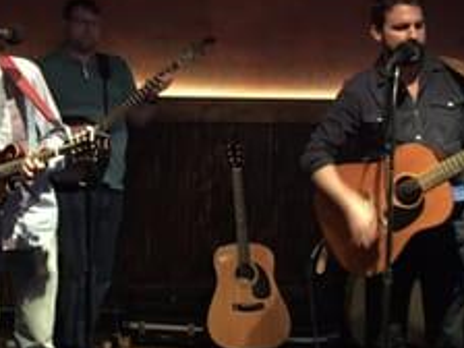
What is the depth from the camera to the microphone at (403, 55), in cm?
302.4
